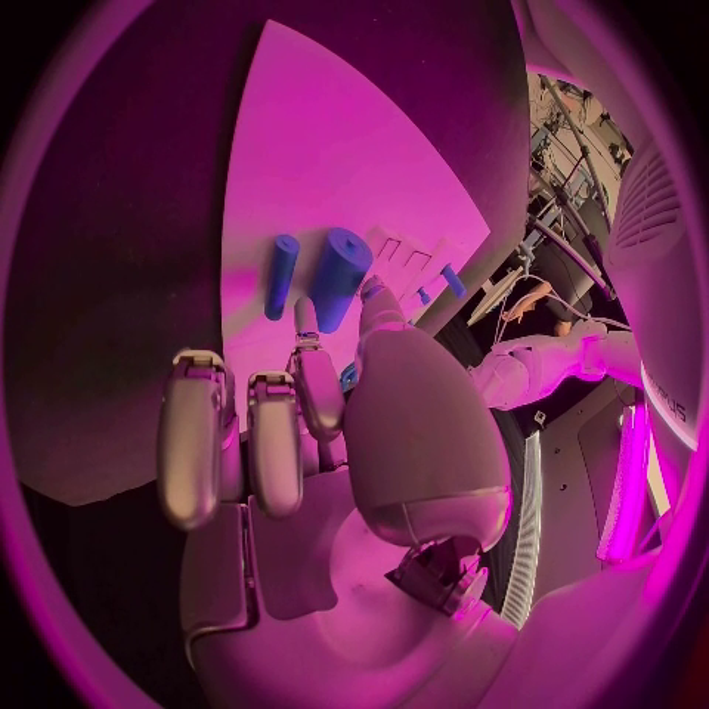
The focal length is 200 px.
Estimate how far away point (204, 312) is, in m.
0.115
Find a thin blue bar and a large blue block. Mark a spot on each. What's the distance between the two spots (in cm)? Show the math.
Thin blue bar: at (282, 275), depth ~ 11.0 cm
Large blue block: at (341, 266), depth ~ 11.7 cm
Offset across the image ~ 3.5 cm
Depth offset = 11.7 - 11.0 = 0.7 cm
Straight-line distance = sqrt(offset across the image**2 + depth offset**2) = sqrt(3.5**2 + 0.7**2) = 3.6 cm
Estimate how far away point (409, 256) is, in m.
0.167
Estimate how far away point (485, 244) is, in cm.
31.9
